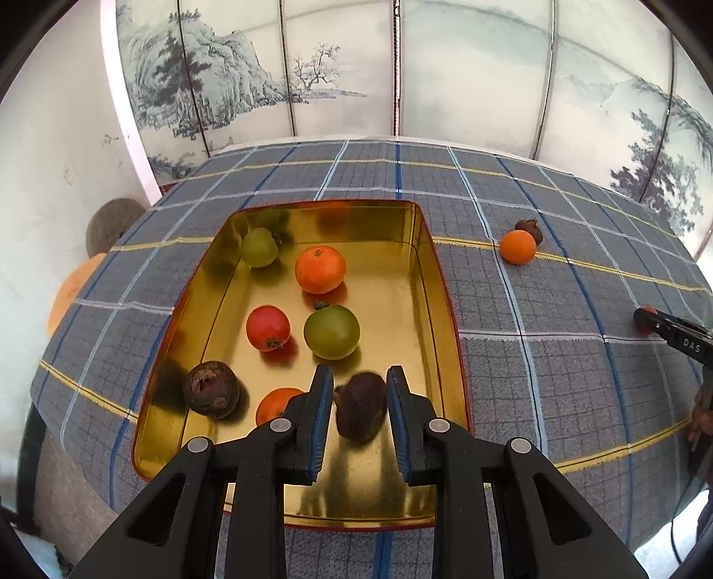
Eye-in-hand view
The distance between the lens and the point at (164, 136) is 101 centimeters.
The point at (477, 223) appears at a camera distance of 29 centimeters.
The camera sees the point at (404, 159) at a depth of 42 centimeters.
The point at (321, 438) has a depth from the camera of 8 centimeters.
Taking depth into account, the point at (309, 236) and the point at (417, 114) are 75 centimeters apart.
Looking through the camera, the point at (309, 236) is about 26 centimeters away.
